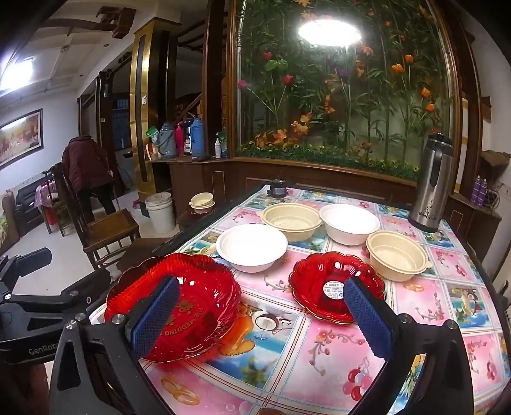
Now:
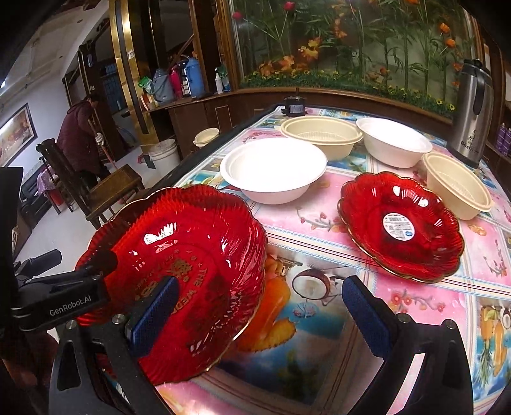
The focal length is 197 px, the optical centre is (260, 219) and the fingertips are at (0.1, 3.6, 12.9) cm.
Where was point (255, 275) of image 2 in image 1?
[233, 311]
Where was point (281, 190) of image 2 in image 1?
[254, 265]
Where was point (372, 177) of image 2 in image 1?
[320, 256]
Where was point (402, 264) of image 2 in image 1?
[331, 314]
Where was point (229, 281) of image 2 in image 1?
[217, 315]
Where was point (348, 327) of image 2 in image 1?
[288, 347]
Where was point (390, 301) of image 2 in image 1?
[318, 335]
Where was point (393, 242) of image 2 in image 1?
[328, 300]
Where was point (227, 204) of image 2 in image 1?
[219, 269]
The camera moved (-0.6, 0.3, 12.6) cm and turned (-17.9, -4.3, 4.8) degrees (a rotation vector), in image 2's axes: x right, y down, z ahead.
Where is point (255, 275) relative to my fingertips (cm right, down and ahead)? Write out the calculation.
In image 1: (233, 311)
Lens distortion: too large to triangulate
Depth by eye ≈ 14.1 cm
Right of the camera = (x - centre x) · depth / focal length = (255 - 260) · 14.1 / 197 = -0.4 cm
Down from the camera = (y - centre y) · depth / focal length = (275 - 219) · 14.1 / 197 = 4.0 cm
From the fingertips = (right, down, depth) - fingertips = (-0.4, 4.0, 14.1) - (0.1, 3.6, 12.9) = (-0.5, 0.4, 1.2) cm
Between the fingers? maybe
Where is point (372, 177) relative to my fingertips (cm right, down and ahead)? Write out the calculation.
In image 1: (320, 256)
Lens distortion: too large to triangulate
Depth by eye ≈ 22.2 cm
Right of the camera ≈ 14.4 cm
Down from the camera ≈ -5.5 cm
From the fingertips = (right, down, depth) - fingertips = (14.4, -5.5, 22.2) - (0.1, 3.6, 12.9) = (14.3, -9.1, 9.3) cm
Between the fingers? no
